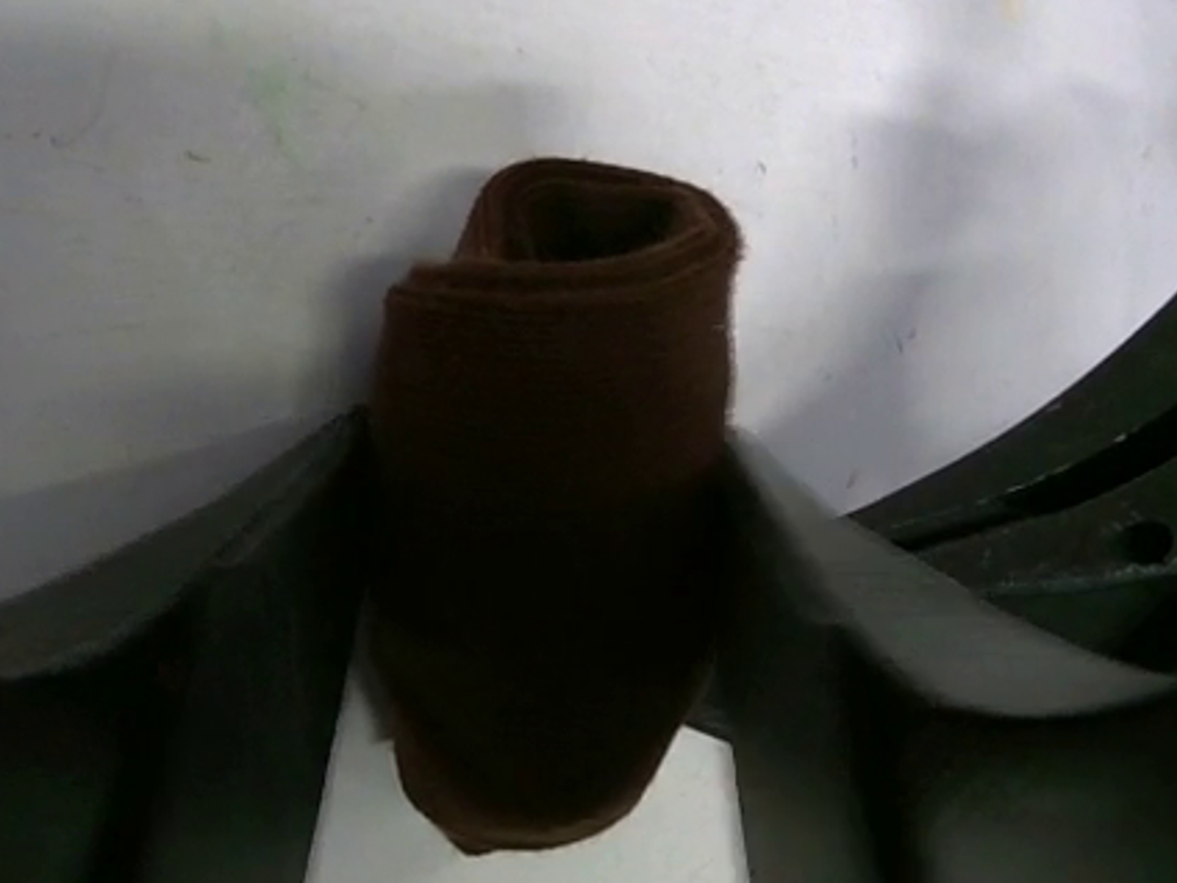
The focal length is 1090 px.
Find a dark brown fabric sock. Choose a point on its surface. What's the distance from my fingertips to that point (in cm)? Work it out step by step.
Where the fingertips would meet: pixel (532, 444), depth ≈ 14.9 cm
Dark brown fabric sock: pixel (545, 453), depth ≈ 12.4 cm
Ahead = object depth - fingertip depth = 12.4 - 14.9 = -2.5 cm
Right of the fingertips ≈ 0.2 cm
Down from the fingertips ≈ -0.2 cm
Distance = √(ahead² + right² + down²) = √((-2.5)² + 0.2² + (-0.2)²) = 2.5 cm
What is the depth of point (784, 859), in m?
0.083
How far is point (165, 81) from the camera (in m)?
0.127
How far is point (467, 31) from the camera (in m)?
0.159
